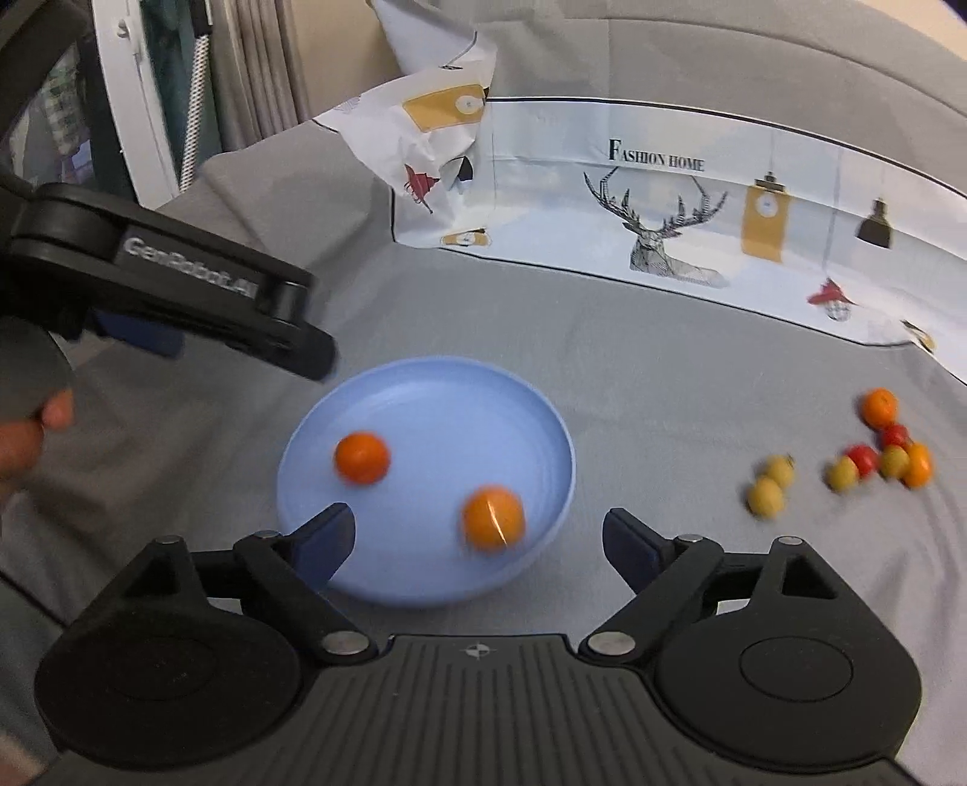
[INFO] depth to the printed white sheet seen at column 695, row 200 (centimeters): 49.8
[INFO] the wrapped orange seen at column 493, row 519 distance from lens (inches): 9.8
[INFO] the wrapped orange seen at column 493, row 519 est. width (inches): 1.4
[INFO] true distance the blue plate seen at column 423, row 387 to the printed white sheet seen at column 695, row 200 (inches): 17.1
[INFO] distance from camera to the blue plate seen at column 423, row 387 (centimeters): 35.3
